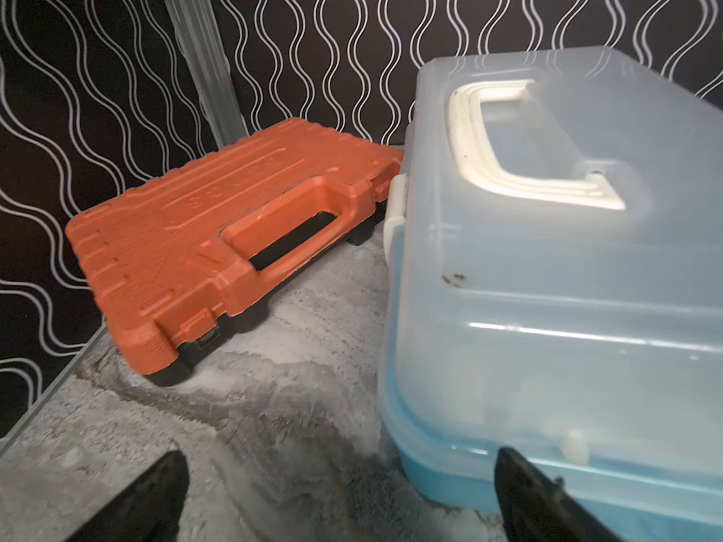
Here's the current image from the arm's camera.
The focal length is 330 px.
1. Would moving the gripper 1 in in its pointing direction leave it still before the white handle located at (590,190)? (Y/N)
Y.
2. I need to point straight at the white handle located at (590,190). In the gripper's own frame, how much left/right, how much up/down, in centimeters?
Right by 9.6 cm, up by 5.0 cm.
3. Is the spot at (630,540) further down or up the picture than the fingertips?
Down.
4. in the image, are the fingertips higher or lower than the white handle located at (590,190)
Lower.
